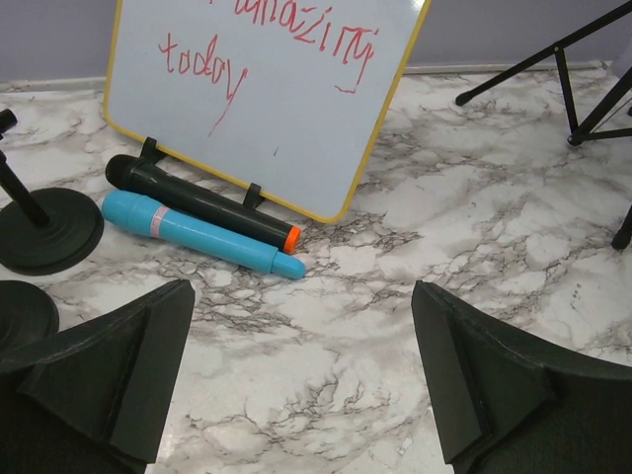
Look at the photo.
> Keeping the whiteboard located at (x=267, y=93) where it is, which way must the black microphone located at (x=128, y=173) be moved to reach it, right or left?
right
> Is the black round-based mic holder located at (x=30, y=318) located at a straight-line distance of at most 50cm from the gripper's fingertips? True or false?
true
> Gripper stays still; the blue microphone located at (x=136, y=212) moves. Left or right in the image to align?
right
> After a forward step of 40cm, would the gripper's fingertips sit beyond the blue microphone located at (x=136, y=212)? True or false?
true
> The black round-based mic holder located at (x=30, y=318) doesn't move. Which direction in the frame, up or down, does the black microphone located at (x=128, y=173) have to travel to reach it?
down
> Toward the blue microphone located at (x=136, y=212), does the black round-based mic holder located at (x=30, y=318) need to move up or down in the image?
up
